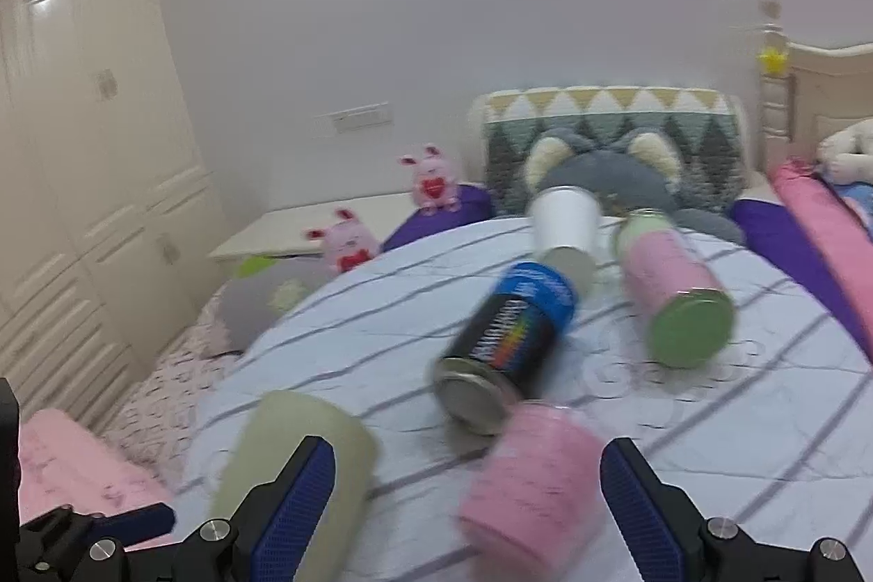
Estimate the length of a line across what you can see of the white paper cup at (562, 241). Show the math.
Real span: about 5.5 cm
Opposite edges: (534, 239), (597, 245)
Apparent span = sqrt((597 - 534)^2 + (245 - 239)^2) = 63 px
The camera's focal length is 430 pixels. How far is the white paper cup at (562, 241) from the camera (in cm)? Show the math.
Depth = focal length * real span / apparent span = 430 * 5.5 / 63 = 37.5 cm
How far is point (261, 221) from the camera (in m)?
1.631
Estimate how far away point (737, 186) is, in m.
0.834
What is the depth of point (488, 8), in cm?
95.5
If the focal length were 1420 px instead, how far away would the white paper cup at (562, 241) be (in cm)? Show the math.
Depth = focal length * real span / apparent span = 1420 * 5.5 / 63 = 124.0 cm
